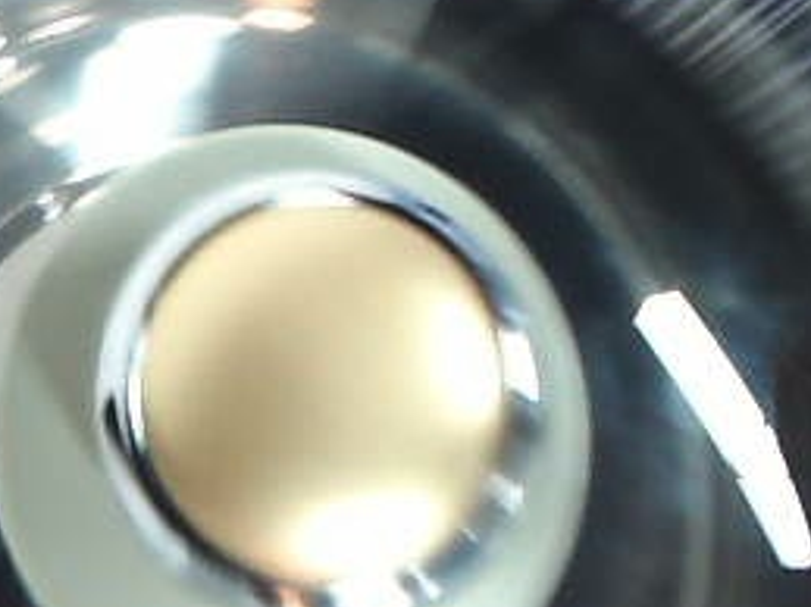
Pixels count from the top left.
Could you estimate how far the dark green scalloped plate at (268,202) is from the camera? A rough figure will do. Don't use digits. not visible
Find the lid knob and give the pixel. (295,420)
